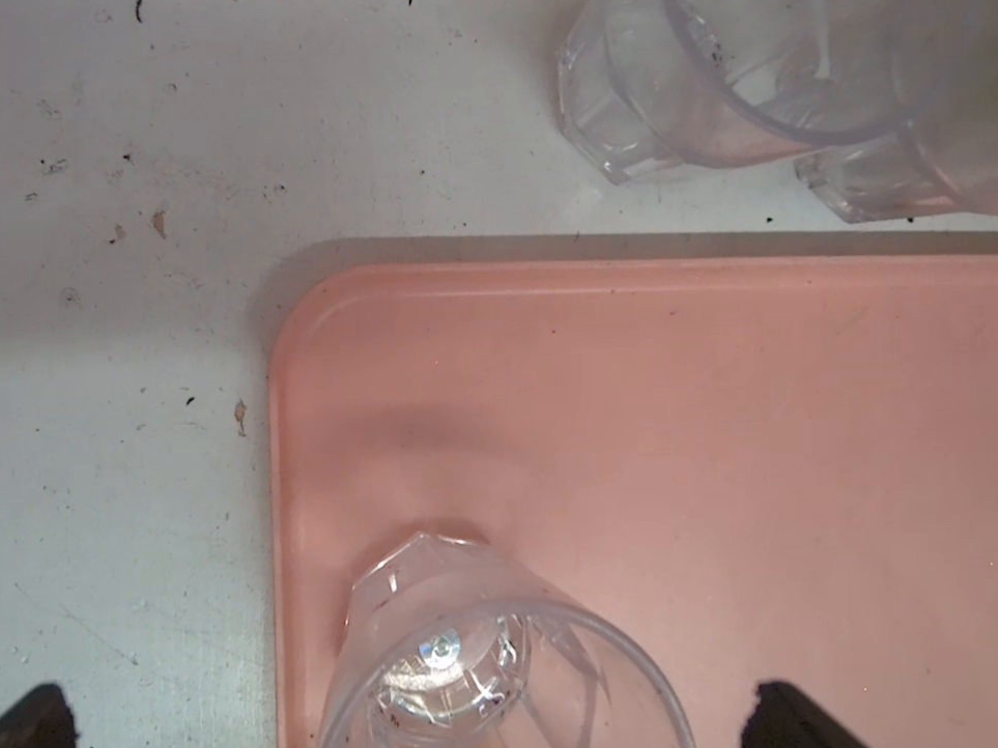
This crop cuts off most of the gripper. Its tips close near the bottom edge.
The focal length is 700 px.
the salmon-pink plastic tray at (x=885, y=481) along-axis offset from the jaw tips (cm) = 14.4
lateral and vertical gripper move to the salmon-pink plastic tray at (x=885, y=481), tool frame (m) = right: 0.178, down: 0.073
